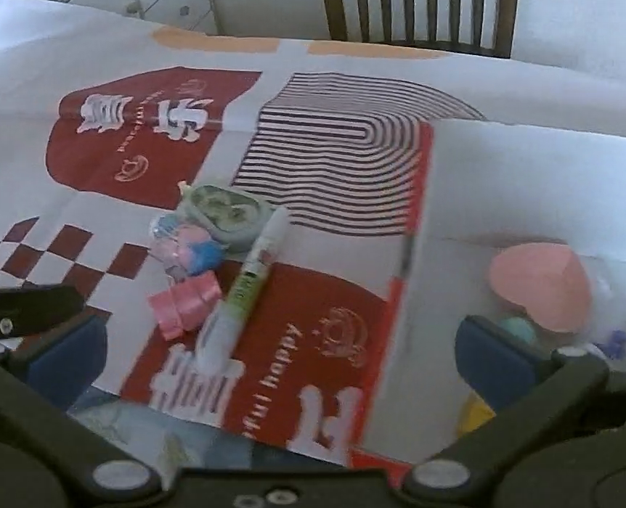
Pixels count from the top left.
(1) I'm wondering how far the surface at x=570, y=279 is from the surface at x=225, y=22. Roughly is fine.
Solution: 123 centimetres
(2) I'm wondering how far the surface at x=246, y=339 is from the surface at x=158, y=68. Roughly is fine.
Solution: 40 centimetres
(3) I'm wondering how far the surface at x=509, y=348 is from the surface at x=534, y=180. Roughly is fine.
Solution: 26 centimetres
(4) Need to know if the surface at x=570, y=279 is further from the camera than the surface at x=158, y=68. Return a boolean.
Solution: false
